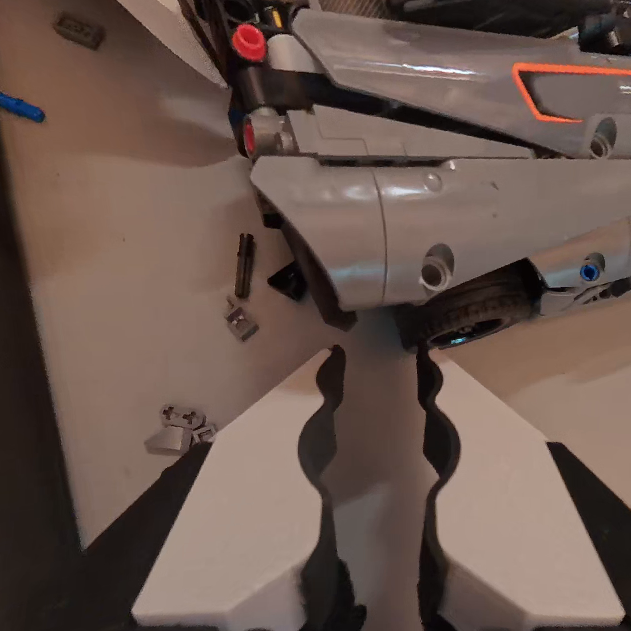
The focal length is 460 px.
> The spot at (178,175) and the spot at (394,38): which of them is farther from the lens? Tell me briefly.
The more distant is the spot at (178,175).
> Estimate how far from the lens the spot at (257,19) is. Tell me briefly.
Looks like 0.106 meters.
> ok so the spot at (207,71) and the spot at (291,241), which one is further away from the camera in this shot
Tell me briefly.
The spot at (207,71) is further away.
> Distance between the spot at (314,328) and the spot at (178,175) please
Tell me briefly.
That's roughly 0.081 meters.
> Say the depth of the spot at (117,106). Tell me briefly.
Depth: 0.212 meters.
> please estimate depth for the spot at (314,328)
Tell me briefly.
Roughly 0.180 meters from the viewpoint.
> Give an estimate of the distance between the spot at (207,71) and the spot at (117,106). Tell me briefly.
Close to 0.052 meters.
